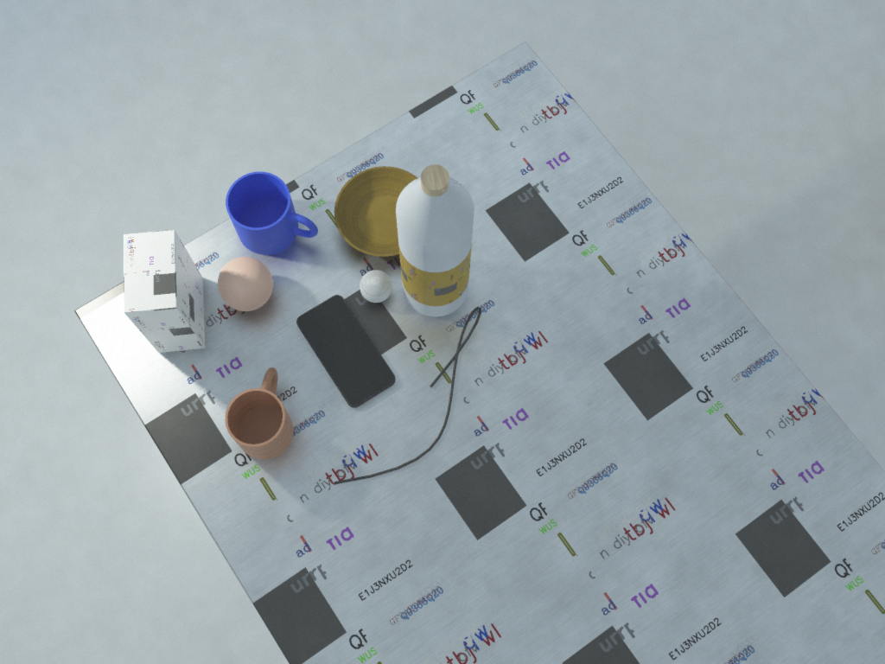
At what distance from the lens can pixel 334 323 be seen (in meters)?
1.32

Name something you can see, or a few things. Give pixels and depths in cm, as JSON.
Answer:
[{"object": "mug", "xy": [260, 420], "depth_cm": 128.7}, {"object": "box", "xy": [163, 291], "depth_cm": 118.3}]

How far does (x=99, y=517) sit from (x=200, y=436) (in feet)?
2.25

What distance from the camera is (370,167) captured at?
1.41 m

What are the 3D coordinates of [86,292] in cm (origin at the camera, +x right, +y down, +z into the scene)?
(-70.2, -7.8, 199.5)

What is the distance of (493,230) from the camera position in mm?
1378

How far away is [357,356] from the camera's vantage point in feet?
4.30

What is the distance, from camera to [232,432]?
122.2 centimetres

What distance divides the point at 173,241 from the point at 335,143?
0.95 metres

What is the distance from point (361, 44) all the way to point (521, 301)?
3.465ft

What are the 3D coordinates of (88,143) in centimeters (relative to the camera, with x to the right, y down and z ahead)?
(-73.6, -39.3, 210.2)

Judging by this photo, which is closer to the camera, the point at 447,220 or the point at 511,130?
the point at 447,220

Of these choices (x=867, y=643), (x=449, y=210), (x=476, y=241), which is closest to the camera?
(x=449, y=210)

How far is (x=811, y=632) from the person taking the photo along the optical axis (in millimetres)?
1211

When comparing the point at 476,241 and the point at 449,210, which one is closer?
the point at 449,210

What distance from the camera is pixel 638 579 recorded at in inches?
48.41

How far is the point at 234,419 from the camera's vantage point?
49.39 inches

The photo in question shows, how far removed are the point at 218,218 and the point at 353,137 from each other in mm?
327
